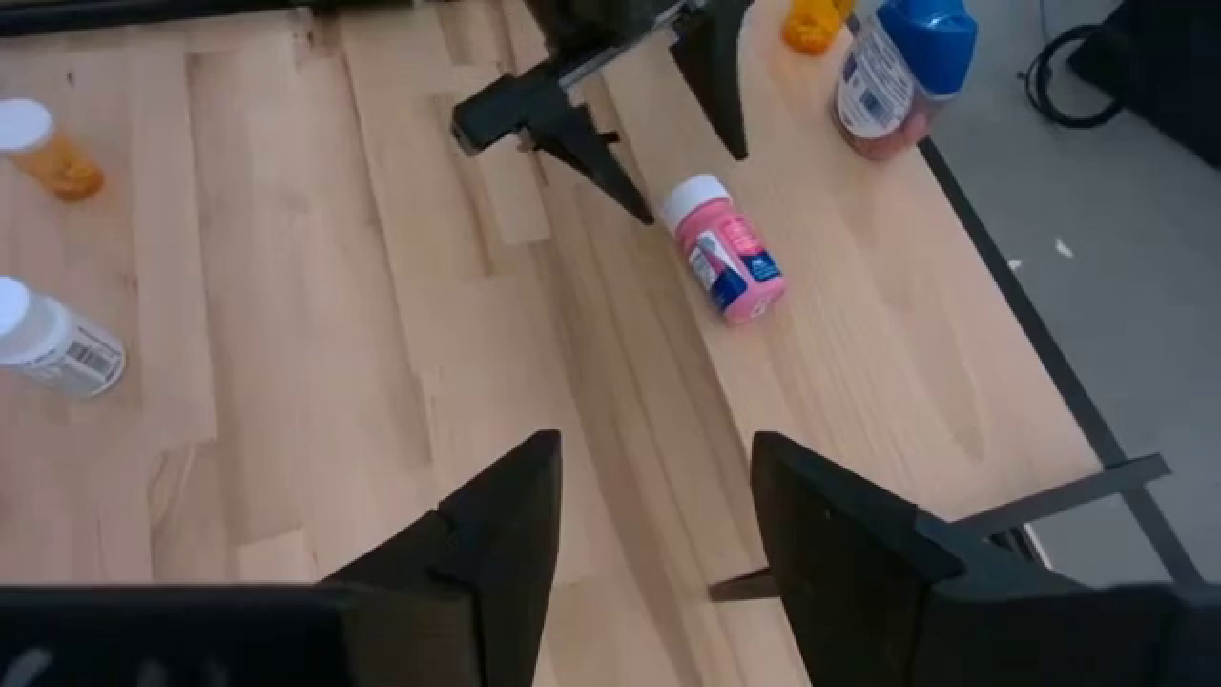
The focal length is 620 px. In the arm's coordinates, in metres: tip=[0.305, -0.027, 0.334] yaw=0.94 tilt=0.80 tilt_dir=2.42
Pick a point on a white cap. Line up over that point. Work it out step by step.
White cap: at (701, 189)
Where the gripper would land: (572, 589)
Gap right in the image ≈ 0.056 m
Gap up in the image ≈ 0.191 m
Image right, in the arm's axes = (cos(yaw), sin(yaw)) = (cos(0.94), sin(0.94)) = (0.590, 0.808)
Image up, in the arm's axes = (-sin(yaw), cos(yaw)) = (-0.808, 0.590)
Move = gap right * image right + gap up * image up = 0.056 * (0.590, 0.808) + 0.191 * (-0.808, 0.590) = (-0.121, 0.158) m
Target = tip + move = (0.305, -0.027) + (-0.121, 0.158) = (0.184, 0.131) m
Distance to move = sqrt((-0.121)^2 + 0.158^2) = 0.199 m
Lined up to begin with (within 0.02 m)? 0.199 >= 0.02, so no
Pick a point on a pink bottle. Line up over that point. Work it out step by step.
Pink bottle: at (735, 268)
Where the gripper would land: (572, 589)
Gap right in the image ≈ 0.072 m
Gap up in the image ≈ 0.145 m
Image right, in the arm's axes = (cos(yaw), sin(yaw)) = (cos(0.94), sin(0.94)) = (0.590, 0.808)
Image up, in the arm's axes = (-sin(yaw), cos(yaw)) = (-0.808, 0.590)
Move = gap right * image right + gap up * image up = 0.072 * (0.590, 0.808) + 0.145 * (-0.808, 0.590) = (-0.075, 0.144) m
Target = tip + move = (0.305, -0.027) + (-0.075, 0.144) = (0.230, 0.117) m
Distance to move = sqrt((-0.075)^2 + 0.144^2) = 0.162 m
Lined up to begin with (within 0.02 m)? 0.162 >= 0.02, so no
